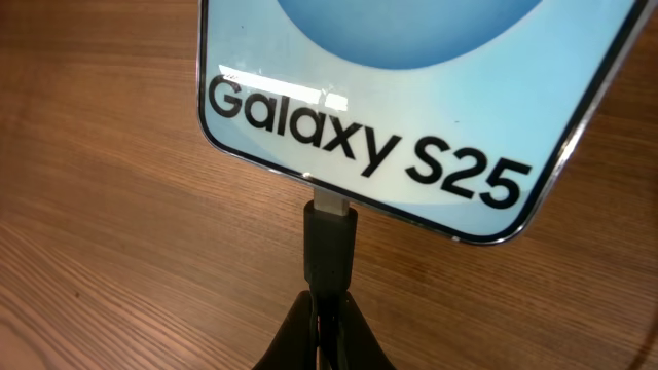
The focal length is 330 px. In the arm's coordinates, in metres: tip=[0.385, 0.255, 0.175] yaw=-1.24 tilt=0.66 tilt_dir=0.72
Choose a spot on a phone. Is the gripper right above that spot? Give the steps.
Phone: at (416, 106)
Going straight down, the gripper lands at: (392, 266)
Error right in the picture ≈ 0.029 m
Error up in the picture ≈ 0.041 m
Picture right, in the arm's axes = (cos(yaw), sin(yaw)) = (cos(-1.24), sin(-1.24)) = (0.325, -0.946)
Picture up, in the arm's axes = (-sin(yaw), cos(yaw)) = (0.946, 0.325)
Move = error right × picture right + error up × picture up = 0.029 × (0.325, -0.946) + 0.041 × (0.946, 0.325) = (0.048, -0.014) m
Goal = tip + move = (0.385, 0.255) + (0.048, -0.014) = (0.433, 0.241) m
Length of the move = √(0.048² + (-0.014)²) = 0.050 m
Lined up (within 0.02 m)? 0.050 ≥ 0.02, so no
